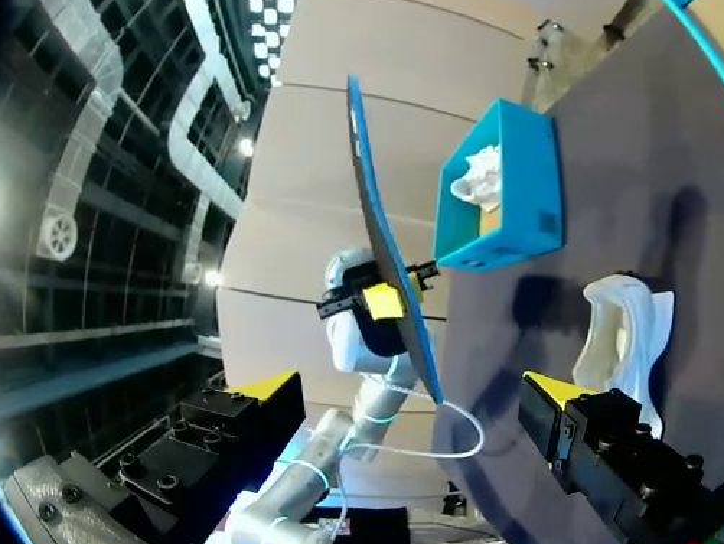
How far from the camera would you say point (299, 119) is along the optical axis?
1.857m

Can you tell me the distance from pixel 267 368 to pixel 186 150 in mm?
4451

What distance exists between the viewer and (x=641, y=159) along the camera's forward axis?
0.277m

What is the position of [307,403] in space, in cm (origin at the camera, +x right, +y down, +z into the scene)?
(-41.0, 92.3, 200.2)

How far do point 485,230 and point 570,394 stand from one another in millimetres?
790

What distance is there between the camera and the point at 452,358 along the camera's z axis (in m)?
0.925

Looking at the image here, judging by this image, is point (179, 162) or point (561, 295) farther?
point (179, 162)

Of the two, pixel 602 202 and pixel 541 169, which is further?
pixel 541 169

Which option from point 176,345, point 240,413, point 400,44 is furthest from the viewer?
point 176,345

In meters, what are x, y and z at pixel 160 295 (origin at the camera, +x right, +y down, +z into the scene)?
(-3.981, 0.454, 4.998)

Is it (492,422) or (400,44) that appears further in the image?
(400,44)

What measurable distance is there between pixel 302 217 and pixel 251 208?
1.181 feet

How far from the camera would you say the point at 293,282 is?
1.795 meters

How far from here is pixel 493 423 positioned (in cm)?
60.2

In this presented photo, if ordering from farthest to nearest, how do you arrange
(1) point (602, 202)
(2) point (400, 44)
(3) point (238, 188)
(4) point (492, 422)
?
1. (3) point (238, 188)
2. (2) point (400, 44)
3. (4) point (492, 422)
4. (1) point (602, 202)

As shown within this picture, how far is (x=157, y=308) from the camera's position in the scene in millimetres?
4960

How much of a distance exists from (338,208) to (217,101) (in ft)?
15.623

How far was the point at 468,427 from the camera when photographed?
72.7 cm

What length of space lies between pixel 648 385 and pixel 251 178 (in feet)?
7.119

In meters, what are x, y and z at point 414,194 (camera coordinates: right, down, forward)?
(0.347, -0.527, 1.983)

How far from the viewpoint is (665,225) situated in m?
0.238

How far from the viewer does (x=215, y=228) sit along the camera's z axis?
19.688 feet

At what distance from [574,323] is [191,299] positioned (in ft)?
22.713
